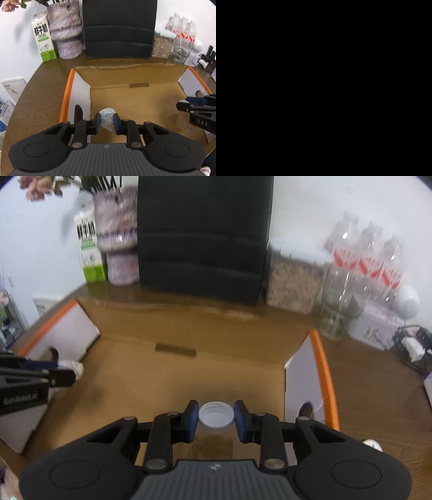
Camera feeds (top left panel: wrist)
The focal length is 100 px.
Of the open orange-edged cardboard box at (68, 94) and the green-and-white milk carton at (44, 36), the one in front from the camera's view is the open orange-edged cardboard box.
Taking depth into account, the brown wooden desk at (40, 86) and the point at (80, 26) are 25.8 cm apart.
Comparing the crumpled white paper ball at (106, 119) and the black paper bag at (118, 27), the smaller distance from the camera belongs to the crumpled white paper ball.
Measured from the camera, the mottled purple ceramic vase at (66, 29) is 28.4 cm away.
